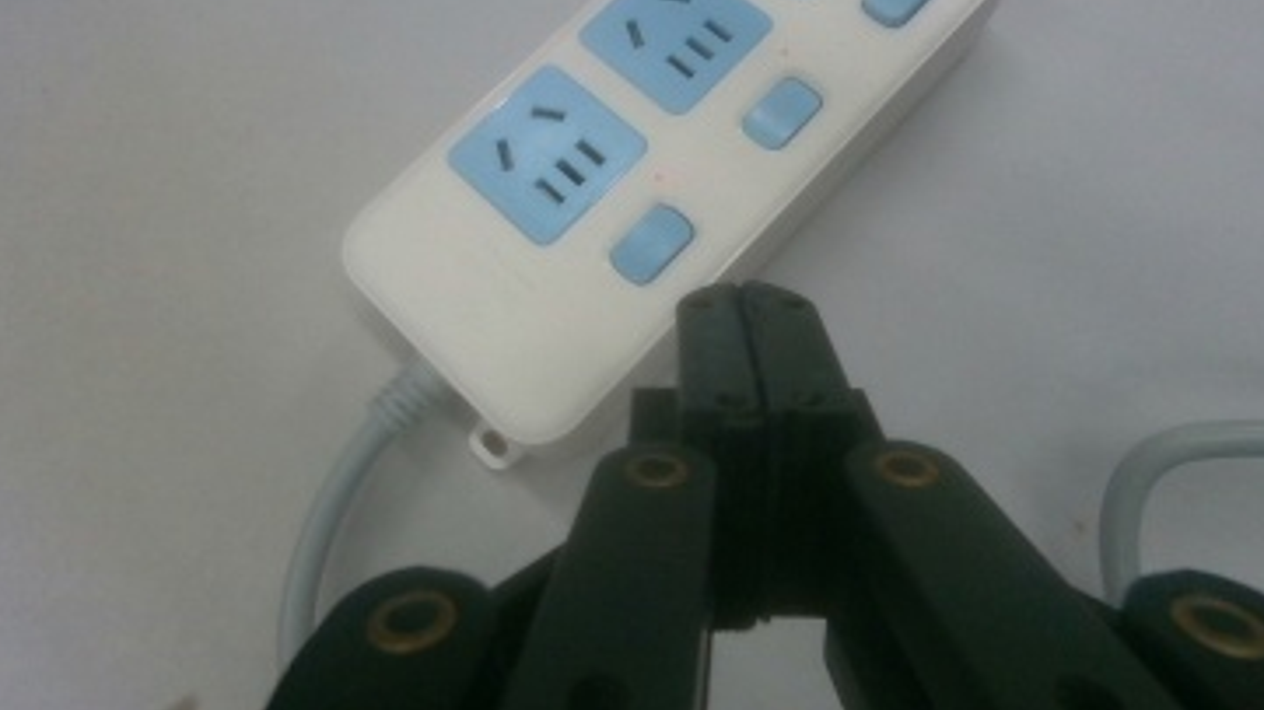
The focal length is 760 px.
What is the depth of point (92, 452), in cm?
18.7
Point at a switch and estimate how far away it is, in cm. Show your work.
Location: (653, 243)
Endpoints: (622, 275), (681, 216)
Span in pixels = √((681 - 622)² + (275 - 216)²) = 83 px
True span ≈ 1.8 cm
Distance = focal length · true span / span in pixels = 760 · 1.8 / 83 = 16.5 cm
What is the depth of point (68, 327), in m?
0.197
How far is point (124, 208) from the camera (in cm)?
20.7
